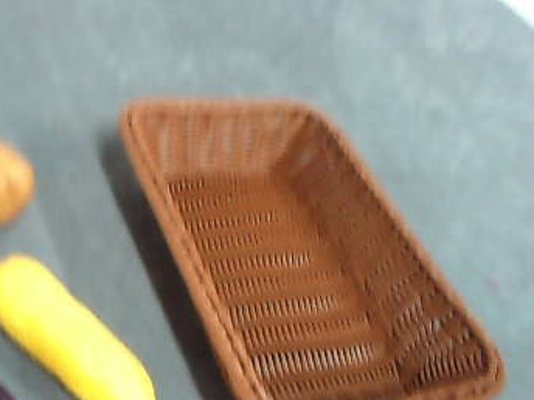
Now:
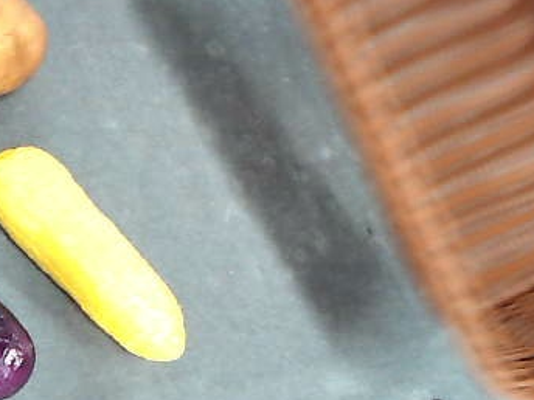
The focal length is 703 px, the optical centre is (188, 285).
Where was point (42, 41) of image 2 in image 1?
[30, 181]
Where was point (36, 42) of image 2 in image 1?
[25, 183]
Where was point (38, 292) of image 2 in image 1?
[29, 378]
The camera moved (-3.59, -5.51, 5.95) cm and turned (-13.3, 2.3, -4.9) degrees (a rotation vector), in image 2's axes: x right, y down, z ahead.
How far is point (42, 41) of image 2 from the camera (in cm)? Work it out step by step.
Same point in image 1: (30, 181)
Lens distortion: small
Corrected for the turn = (30, 181) rotated by (13.3, -2.3, 4.9) degrees = (6, -13)
Parallax in y = -13 − 41 = -54 px
Pixels from centre = -13 − 285 = -298 px
Depth = (focal length × move down − pixels from centre × move ahead) ÷ parallax = (703 × (-5.51) − (-298) × 5.95) ÷ (-54) = (-3873.53 − (-1773.1)) ÷ (-54) = -2100.43 ÷ (-54) = 38.9 cm
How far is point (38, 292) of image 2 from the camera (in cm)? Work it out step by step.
Same point in image 1: (29, 378)
Lens distortion: small
Corrected for the turn = (29, 378) rotated by (13.3, -2.3, 4.9) degrees = (-1, 199)
Parallax in y = 199 − 292 = -93 px
Pixels from centre = 199 − 285 = -86 px
Depth = (focal length × move down − pixels from centre × move ahead) ÷ parallax = (703 × (-5.51) − (-86) × 5.95) ÷ (-93) = (-3873.53 − (-511.7)) ÷ (-93) = -3361.83 ÷ (-93) = 36.1 cm
